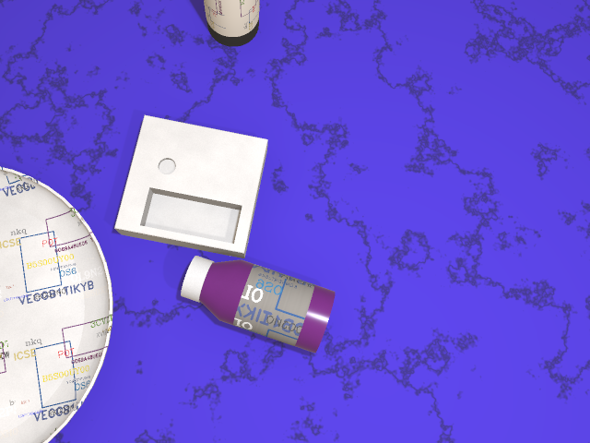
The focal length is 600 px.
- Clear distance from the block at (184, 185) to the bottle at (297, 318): 5mm
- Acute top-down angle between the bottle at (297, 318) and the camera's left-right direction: 18°
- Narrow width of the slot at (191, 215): 29mm
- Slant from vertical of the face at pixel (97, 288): 66°
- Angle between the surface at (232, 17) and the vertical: 0°
